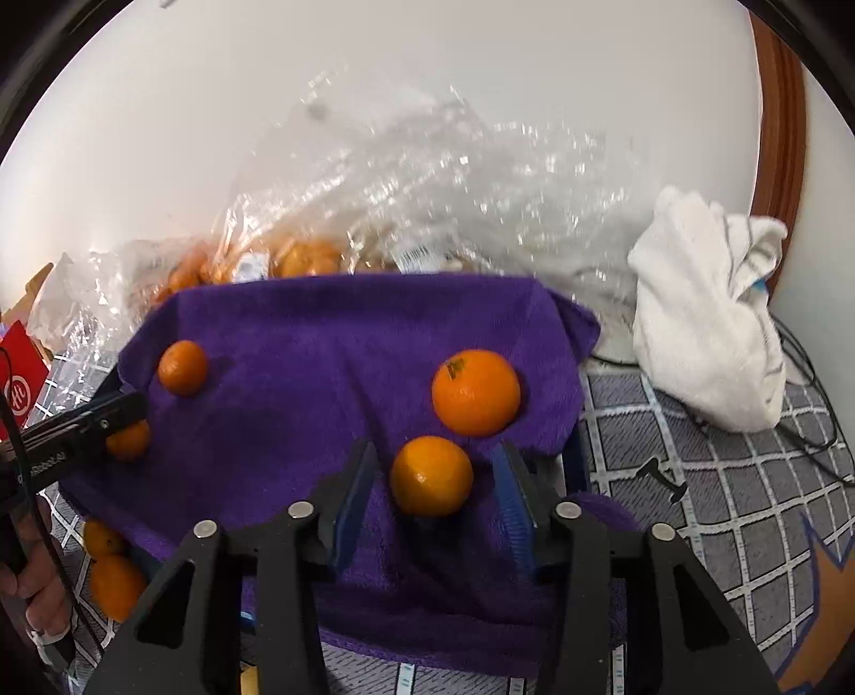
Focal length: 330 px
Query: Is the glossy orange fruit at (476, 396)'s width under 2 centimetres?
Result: No
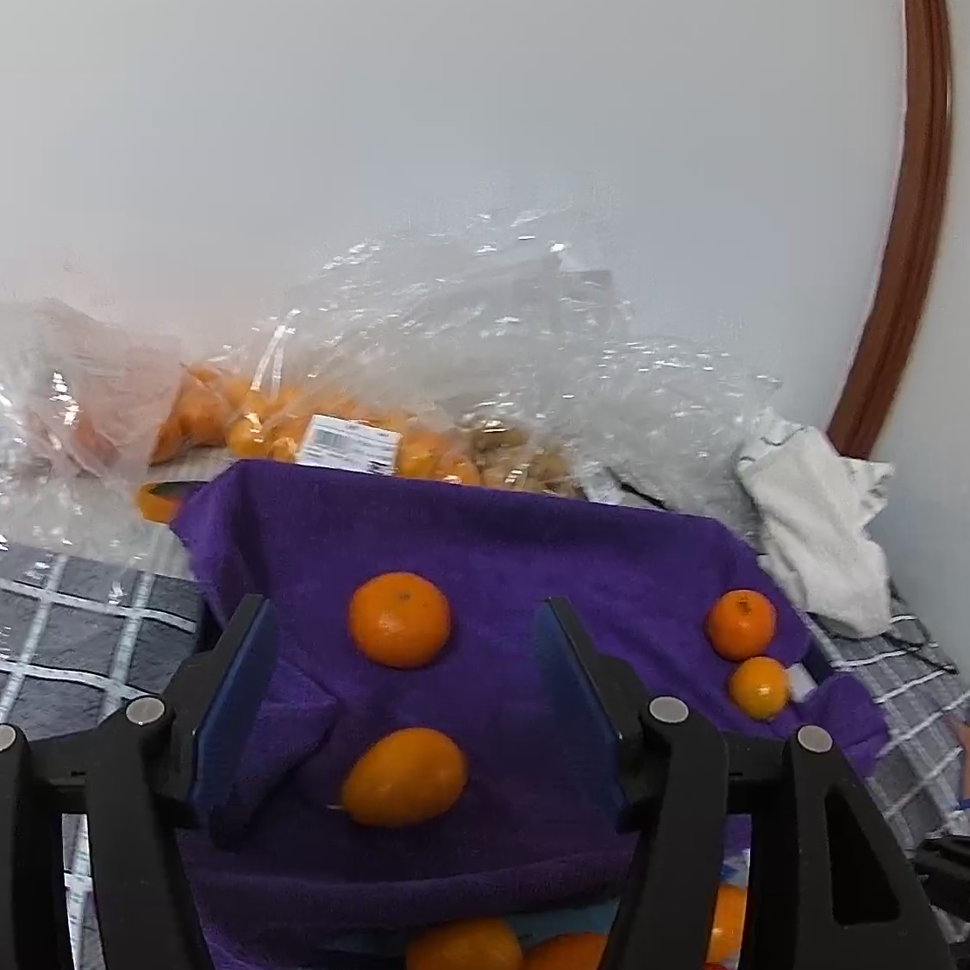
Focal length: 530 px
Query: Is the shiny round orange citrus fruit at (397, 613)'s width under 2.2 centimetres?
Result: No
